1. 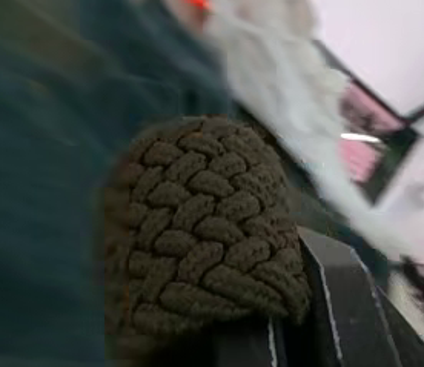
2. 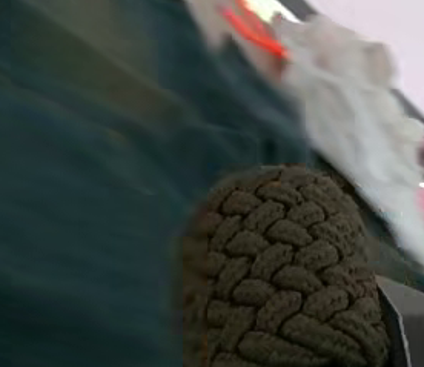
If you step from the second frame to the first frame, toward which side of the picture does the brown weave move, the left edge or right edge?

Left edge.

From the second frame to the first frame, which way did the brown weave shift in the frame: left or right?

Left.

